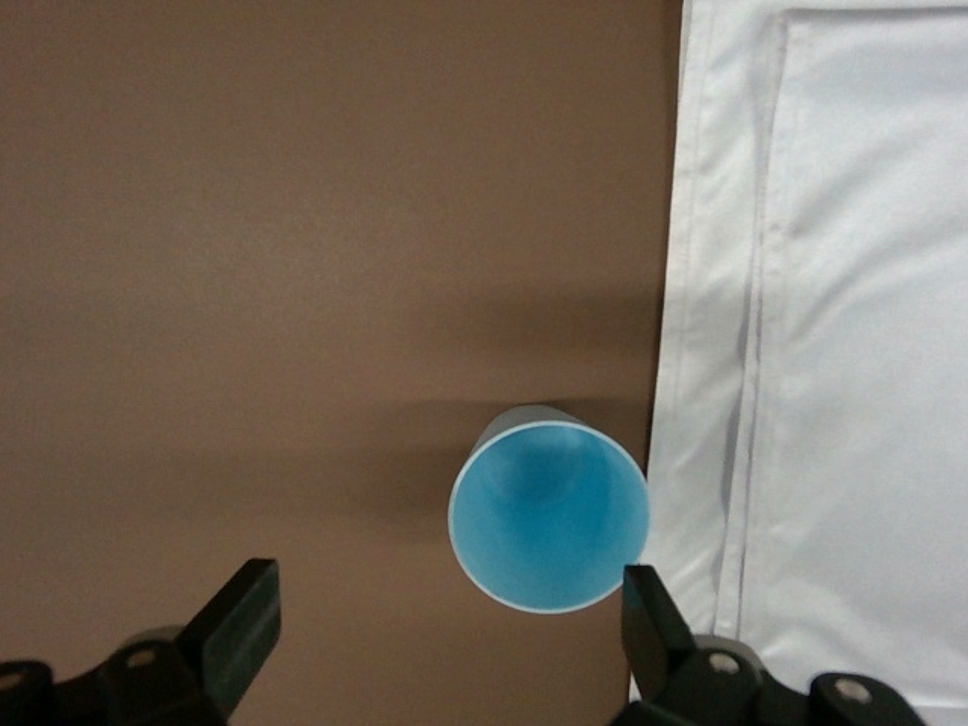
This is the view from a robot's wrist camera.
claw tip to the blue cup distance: 14cm
